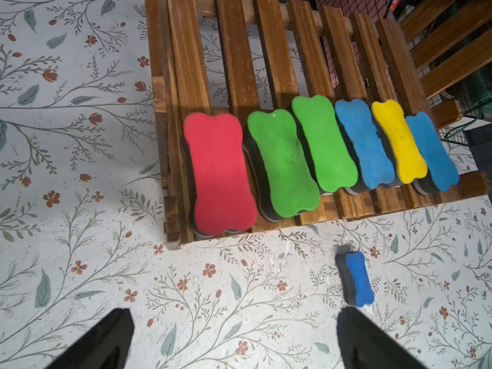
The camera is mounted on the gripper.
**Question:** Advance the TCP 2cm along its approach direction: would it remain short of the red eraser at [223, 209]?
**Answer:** Yes

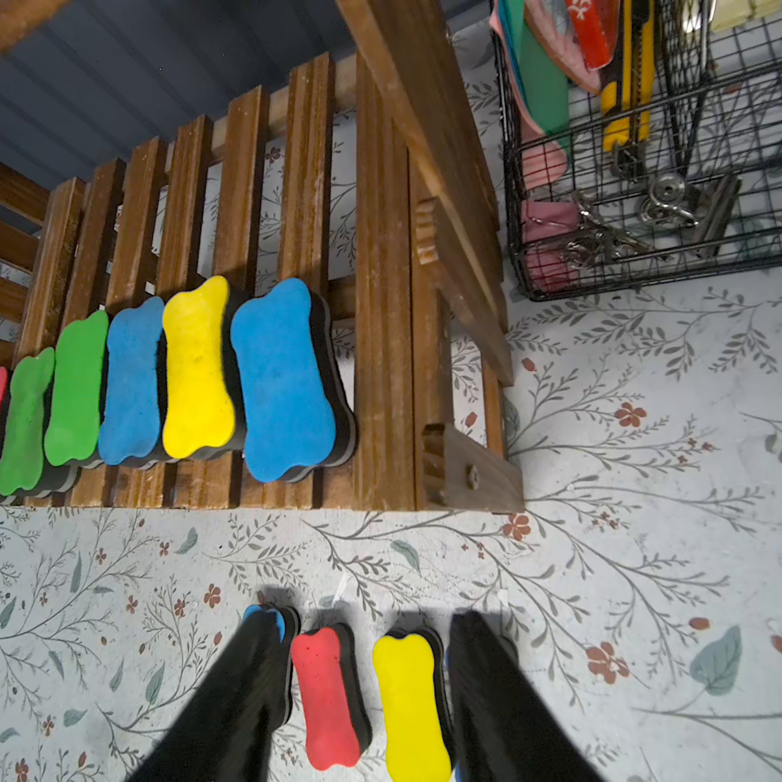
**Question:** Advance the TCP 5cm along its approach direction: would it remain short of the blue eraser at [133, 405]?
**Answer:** Yes

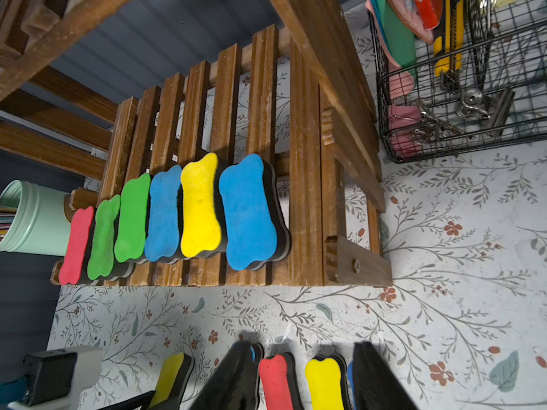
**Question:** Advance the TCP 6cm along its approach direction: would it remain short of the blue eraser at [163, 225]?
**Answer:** Yes

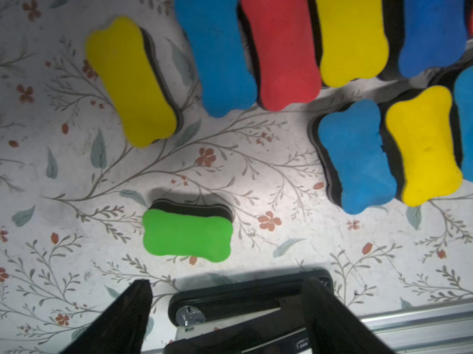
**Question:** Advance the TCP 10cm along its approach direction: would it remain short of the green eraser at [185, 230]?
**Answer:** No

